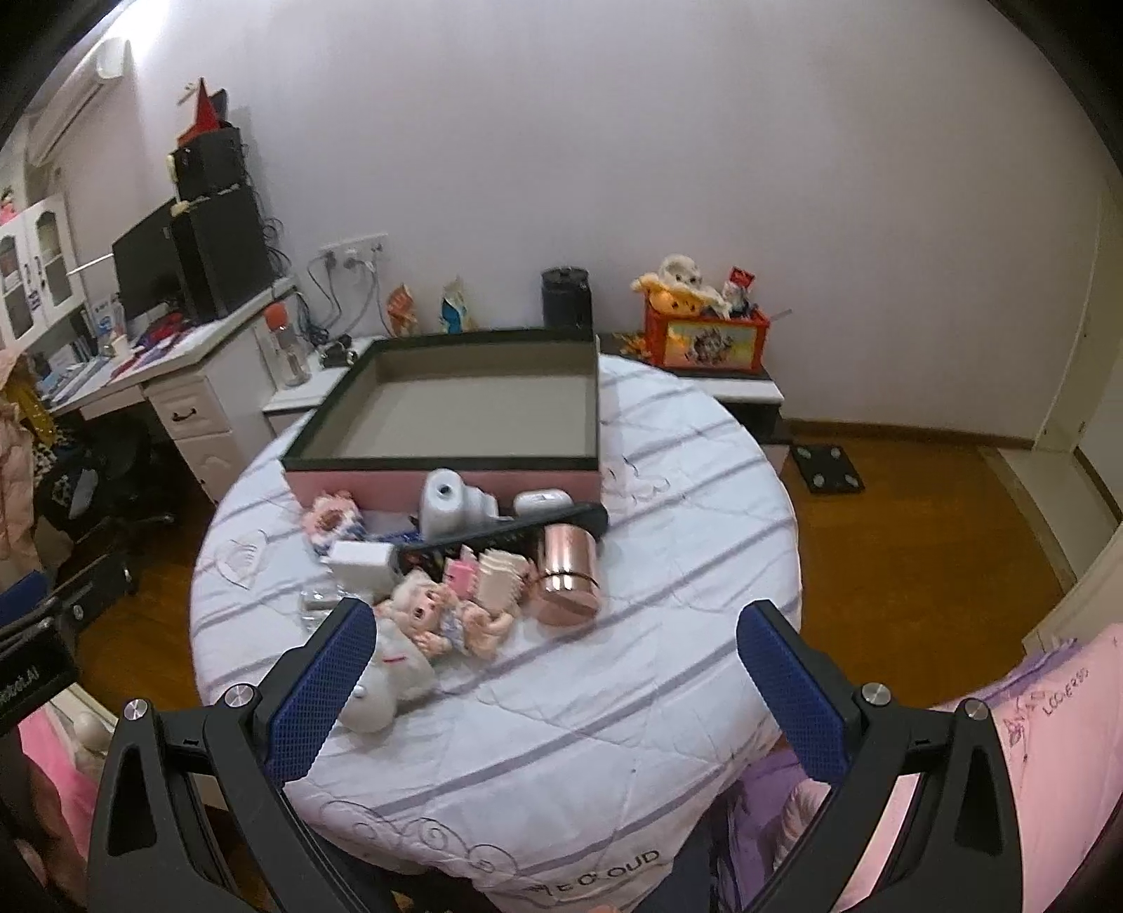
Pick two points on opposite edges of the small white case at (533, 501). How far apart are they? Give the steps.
True size ≈ 4.2 cm
Endpoints: (513, 505), (569, 494)
Size in pixels = √((569 - 513)² + (505 - 494)²) = 57 px
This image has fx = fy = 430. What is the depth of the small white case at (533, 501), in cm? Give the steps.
Distance = focal length · true size / size in pixels = 430 · 4.2 / 57 = 31.7 cm
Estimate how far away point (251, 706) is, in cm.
5.9
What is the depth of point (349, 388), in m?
0.448
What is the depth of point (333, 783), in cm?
19.1
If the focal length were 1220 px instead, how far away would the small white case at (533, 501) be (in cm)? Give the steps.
Distance = focal length · true size / size in pixels = 1220 · 4.2 / 57 = 89.9 cm
